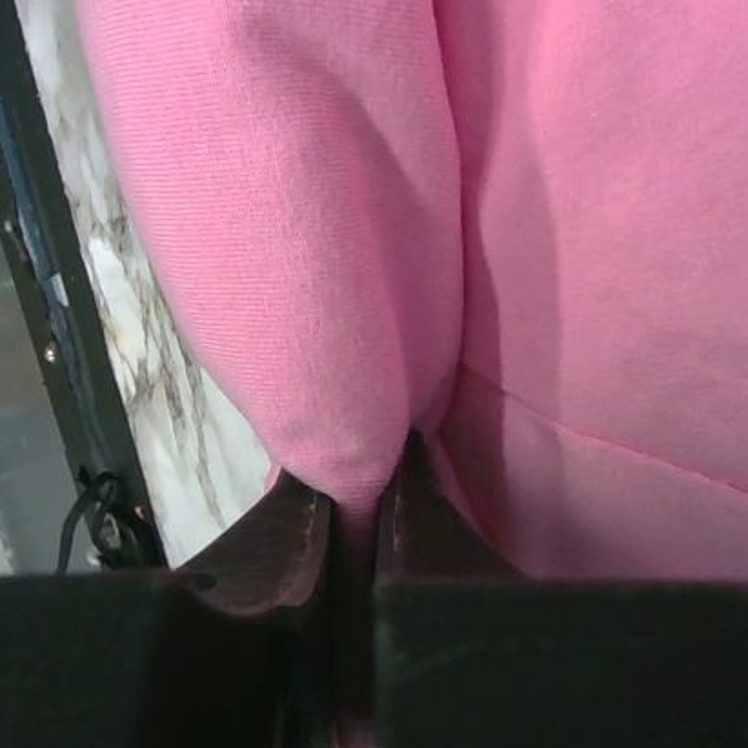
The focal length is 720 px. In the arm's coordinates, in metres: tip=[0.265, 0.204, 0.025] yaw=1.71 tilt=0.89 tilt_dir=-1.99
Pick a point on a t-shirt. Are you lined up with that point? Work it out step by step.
T-shirt: at (687, 184)
Where the gripper would land if lowered vertically: (413, 425)
Offset right in the picture ≈ 0.052 m
Offset up in the picture ≈ 0.059 m
Picture right, in the arm's axes = (cos(yaw), sin(yaw)) = (cos(1.71), sin(1.71)) = (-0.139, 0.990)
Picture up, in the arm's axes = (-sin(yaw), cos(yaw)) = (-0.990, -0.139)
Move = offset right · picture right + offset up · picture up = 0.052 · (-0.139, 0.990) + 0.059 · (-0.990, -0.139) = (-0.066, 0.043) m
Target = tip + move = (0.265, 0.204) + (-0.066, 0.043) = (0.199, 0.247) m
Distance to move = √((-0.066)² + 0.043²) = 0.079 m
Lined up (within 0.02 m)? 0.079 ≥ 0.02, so no
